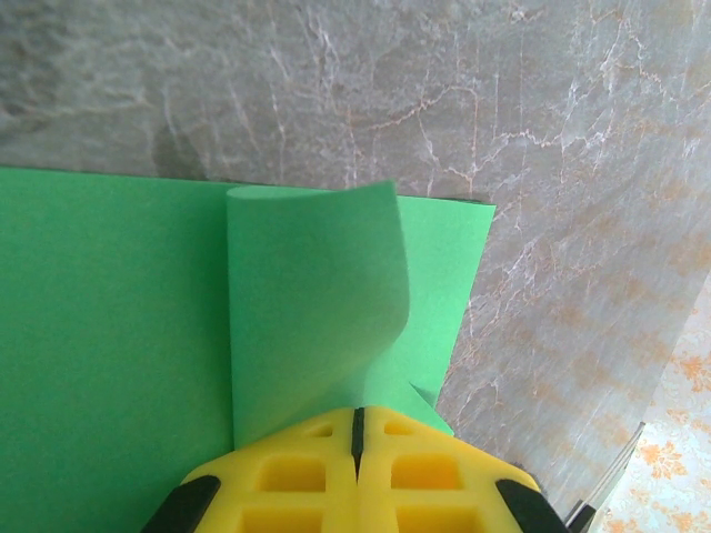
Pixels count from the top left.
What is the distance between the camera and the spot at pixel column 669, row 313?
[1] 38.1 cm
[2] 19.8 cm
1

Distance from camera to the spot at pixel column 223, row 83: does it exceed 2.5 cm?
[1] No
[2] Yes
2

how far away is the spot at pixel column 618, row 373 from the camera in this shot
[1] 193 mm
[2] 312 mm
2

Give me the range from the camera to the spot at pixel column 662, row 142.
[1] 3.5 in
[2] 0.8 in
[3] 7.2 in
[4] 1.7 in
3

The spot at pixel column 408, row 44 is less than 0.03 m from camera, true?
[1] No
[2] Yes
1

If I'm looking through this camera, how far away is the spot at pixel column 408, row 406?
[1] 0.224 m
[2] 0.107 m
2

